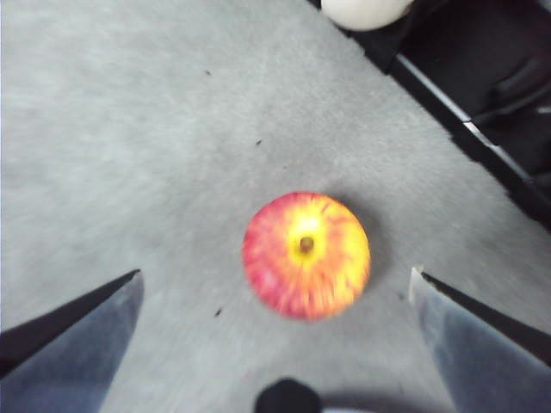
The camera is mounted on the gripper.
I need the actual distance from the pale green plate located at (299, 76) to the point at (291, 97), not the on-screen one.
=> I don't see a pale green plate.
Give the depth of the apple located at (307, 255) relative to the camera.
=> Depth: 7.9 in.
